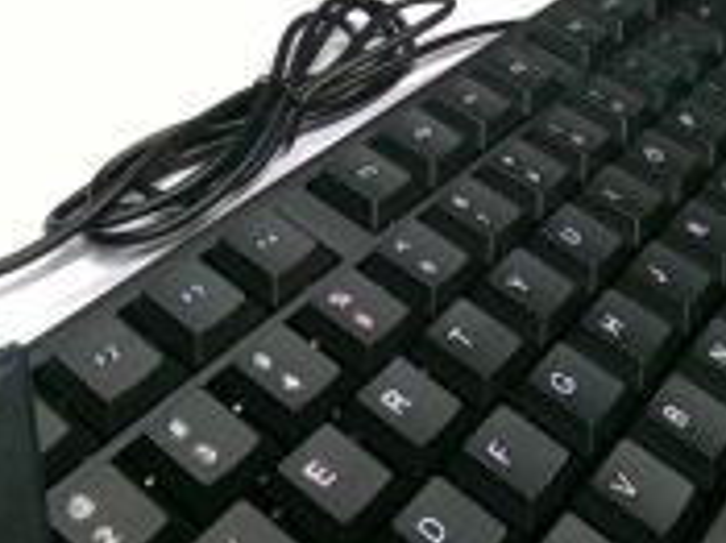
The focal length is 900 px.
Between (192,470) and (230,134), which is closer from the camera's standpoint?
(192,470)

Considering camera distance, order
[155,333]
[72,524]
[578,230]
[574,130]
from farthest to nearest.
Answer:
1. [574,130]
2. [578,230]
3. [155,333]
4. [72,524]

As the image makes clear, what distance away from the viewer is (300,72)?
23.5 cm

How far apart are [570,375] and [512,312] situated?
0.02 m

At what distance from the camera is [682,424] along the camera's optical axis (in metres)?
0.15

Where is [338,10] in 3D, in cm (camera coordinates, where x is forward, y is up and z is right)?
(25.3, 7.2, -0.7)

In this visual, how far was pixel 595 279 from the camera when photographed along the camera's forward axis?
0.18 meters

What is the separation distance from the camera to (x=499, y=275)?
17.3 centimetres

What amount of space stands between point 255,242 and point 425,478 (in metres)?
0.06

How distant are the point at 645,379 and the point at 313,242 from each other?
0.07 m

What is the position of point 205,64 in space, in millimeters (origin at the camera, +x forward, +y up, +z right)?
(248, 56, -42)

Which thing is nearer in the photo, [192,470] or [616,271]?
[192,470]

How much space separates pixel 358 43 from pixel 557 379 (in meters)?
0.13

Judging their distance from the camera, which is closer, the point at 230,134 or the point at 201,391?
the point at 201,391

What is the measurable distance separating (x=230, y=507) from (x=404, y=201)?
0.252 ft

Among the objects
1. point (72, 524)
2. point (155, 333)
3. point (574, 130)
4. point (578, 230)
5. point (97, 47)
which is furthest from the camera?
point (97, 47)

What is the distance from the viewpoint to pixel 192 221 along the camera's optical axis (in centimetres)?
19.5

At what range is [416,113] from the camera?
20.3 cm

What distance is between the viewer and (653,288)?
177mm

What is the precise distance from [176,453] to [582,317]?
0.08 metres

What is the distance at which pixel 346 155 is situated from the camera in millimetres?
191

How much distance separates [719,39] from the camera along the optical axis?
0.807 ft

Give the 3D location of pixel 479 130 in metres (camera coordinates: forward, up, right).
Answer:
(0.204, 0.032, 0.026)
